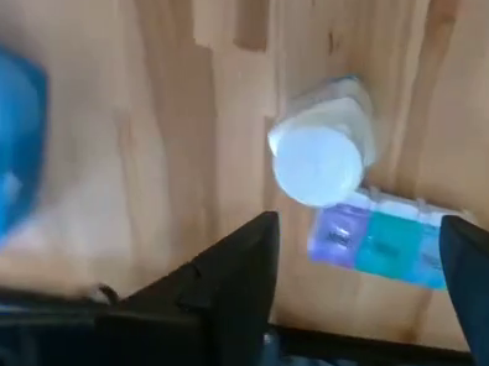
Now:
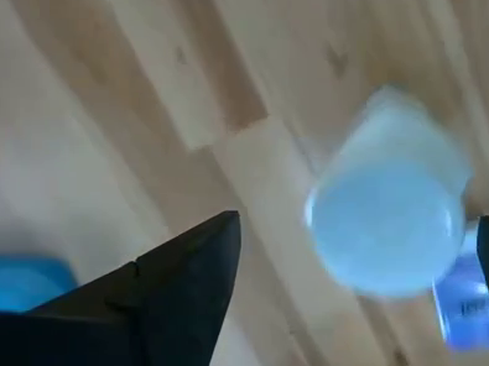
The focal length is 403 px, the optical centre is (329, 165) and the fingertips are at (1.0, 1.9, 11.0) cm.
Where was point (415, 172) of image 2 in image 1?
[349, 146]
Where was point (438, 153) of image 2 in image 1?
[366, 141]
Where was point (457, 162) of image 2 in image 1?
[373, 146]
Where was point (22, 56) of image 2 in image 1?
out of view
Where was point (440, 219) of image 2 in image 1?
[345, 176]
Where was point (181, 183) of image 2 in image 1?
[176, 63]
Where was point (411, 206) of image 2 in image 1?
[337, 162]
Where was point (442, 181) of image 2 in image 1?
[360, 153]
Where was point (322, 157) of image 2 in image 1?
[288, 99]
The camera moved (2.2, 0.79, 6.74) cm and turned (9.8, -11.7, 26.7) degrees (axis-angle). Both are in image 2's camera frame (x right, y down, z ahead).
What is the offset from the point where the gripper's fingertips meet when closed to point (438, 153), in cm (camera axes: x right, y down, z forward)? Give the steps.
Match in image 1: (366, 141)
Lens distortion: small
Without the rotation = (366, 141) rotated by (-9.8, 11.7, -26.7) degrees = (450, 174)
Disparity in y = 174 - 153 = 21 px
Pixels from centre = 174 - 165 = 9 px
Depth = (focal length * move down - pixels from centre * move ahead) / disparity = (403 * 0.79 - 9 * 6.74) / 21 = (318.37 - 60.66) / 21 = 257.71 / 21 = 12.3 cm
Right of the camera = (x - centre x) * depth / focal length = (438 - 329) * 12.3 / 403 = 3.3 cm
Down from the camera = (y - centre y) * depth / focal length = (153 - 165) * 12.3 / 403 = -0.4 cm
From the fingertips = (right, down, depth) - fingertips = (3.3, -0.4, 12.3) - (1.0, 1.9, 11.0) = (2.3, -2.3, 1.3) cm
Between the fingers? no
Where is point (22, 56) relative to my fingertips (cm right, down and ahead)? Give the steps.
Match in image 1: out of view, so can't triangulate
Estimated depth: about 18.4 cm
Right of the camera: about -14.2 cm
Down from the camera: about -5.1 cm
From the fingertips = (right, down, depth) - fingertips = (-14.2, -5.1, 18.4) - (1.0, 1.9, 11.0) = (-15.2, -7.0, 7.4) cm
Between the fingers? no
